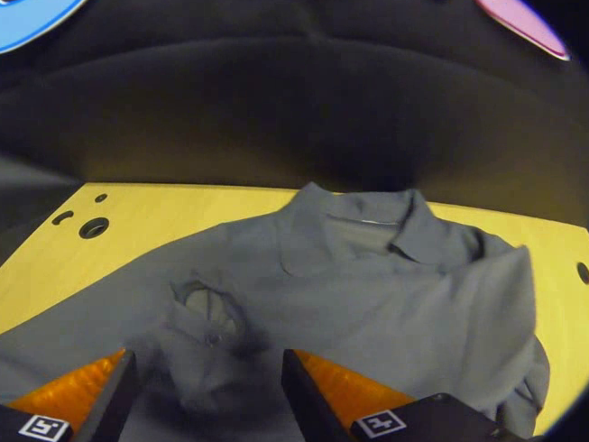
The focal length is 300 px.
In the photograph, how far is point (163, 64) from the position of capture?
242mm

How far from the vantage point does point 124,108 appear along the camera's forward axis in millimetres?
292

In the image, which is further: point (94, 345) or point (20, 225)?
point (20, 225)

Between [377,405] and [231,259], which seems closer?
[377,405]

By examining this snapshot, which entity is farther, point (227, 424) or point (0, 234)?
point (0, 234)

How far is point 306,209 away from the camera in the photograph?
396 millimetres

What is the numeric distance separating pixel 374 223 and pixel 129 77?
0.370 meters

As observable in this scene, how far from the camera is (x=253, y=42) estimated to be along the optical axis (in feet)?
0.749

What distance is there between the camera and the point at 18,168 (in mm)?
366

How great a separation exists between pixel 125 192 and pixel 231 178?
0.208 m

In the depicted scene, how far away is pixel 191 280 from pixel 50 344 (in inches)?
7.82

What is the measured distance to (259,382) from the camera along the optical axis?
8.40 inches

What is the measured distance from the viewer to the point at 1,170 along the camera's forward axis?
13.41 inches

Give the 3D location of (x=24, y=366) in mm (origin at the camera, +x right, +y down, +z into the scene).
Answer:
(-287, 193, 178)

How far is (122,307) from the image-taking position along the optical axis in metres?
0.260

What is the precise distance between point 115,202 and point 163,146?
0.552ft

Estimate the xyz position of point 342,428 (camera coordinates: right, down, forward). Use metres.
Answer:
(0.023, 0.076, 0.073)

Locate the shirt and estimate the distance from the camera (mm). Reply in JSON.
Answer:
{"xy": [347, 299], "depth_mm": 297}
